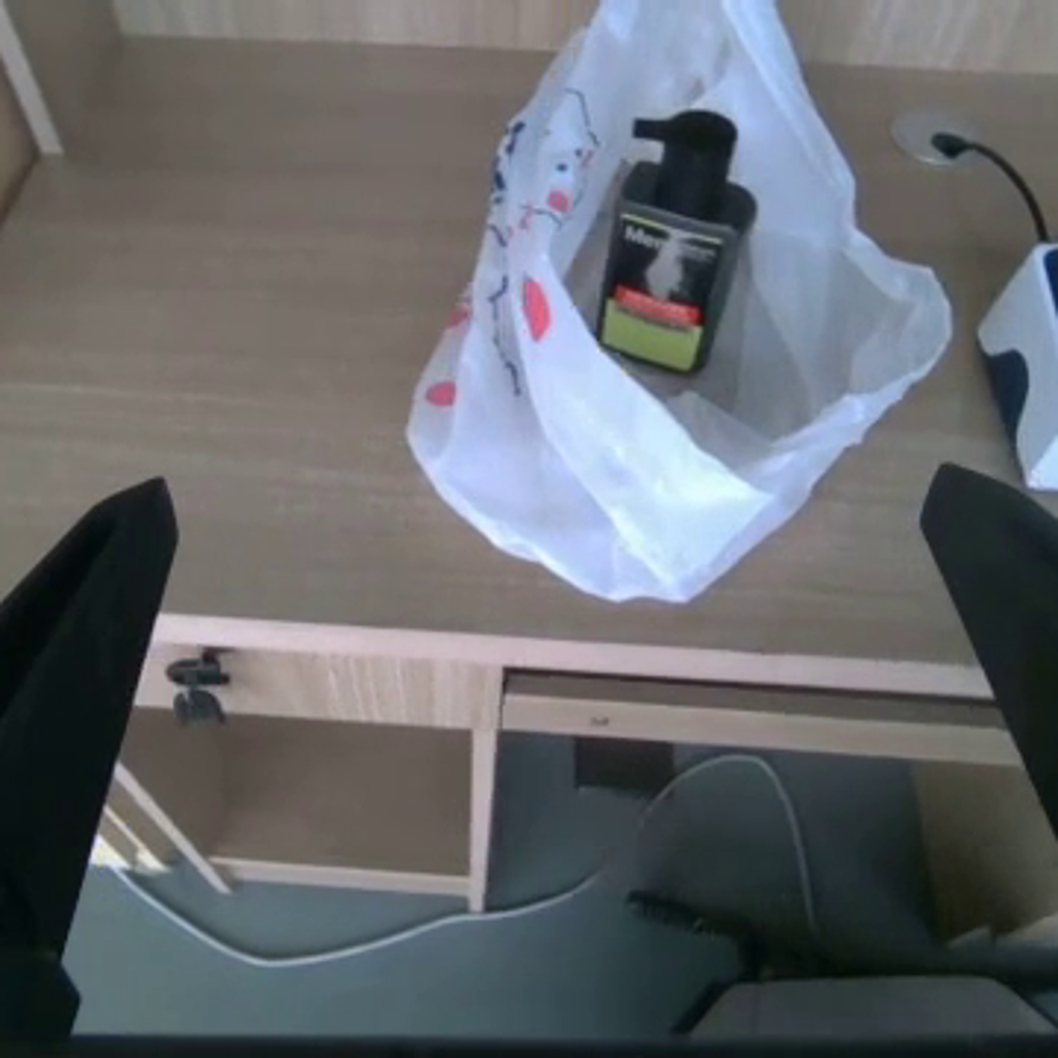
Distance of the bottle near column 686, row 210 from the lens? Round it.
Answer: 0.44 m
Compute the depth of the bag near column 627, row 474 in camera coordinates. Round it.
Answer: 0.39 m
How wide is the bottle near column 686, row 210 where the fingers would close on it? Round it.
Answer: 0.06 m
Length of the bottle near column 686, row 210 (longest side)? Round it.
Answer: 0.13 m
